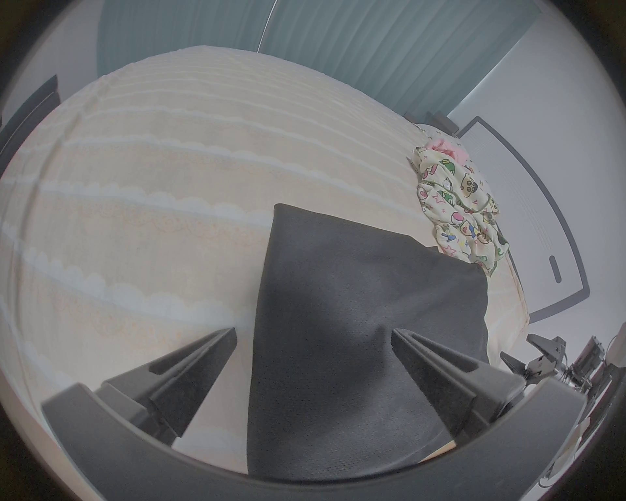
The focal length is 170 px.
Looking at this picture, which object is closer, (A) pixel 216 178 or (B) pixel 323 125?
(A) pixel 216 178

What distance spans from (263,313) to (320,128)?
0.30 metres

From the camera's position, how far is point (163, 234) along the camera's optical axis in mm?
95

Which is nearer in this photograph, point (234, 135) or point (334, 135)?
point (234, 135)

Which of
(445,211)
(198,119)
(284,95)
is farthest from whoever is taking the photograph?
(284,95)

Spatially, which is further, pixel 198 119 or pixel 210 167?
pixel 198 119

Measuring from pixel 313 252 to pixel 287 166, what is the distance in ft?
0.36

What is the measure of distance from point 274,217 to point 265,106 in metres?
0.23

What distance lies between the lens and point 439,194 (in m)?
0.26

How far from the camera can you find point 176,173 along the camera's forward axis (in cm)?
11.7

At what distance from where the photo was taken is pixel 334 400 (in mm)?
84

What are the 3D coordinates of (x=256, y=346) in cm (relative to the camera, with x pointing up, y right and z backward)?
(-5.7, -3.3, -9.0)

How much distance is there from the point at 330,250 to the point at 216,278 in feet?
0.27

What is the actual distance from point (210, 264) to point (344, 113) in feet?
1.52

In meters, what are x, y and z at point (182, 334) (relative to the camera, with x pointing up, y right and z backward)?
(-0.048, -0.075, -0.077)

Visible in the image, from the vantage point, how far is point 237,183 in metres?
0.14

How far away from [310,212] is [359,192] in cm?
9.5

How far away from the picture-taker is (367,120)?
41.5 cm

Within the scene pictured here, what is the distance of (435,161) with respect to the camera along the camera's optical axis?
29.4 centimetres

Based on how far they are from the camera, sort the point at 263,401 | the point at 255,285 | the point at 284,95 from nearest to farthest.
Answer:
the point at 263,401
the point at 255,285
the point at 284,95

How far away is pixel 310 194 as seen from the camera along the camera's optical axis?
16.8 centimetres

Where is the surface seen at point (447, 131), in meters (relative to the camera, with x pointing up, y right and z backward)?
(1.014, 1.161, -1.011)

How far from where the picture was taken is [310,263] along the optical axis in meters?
0.12
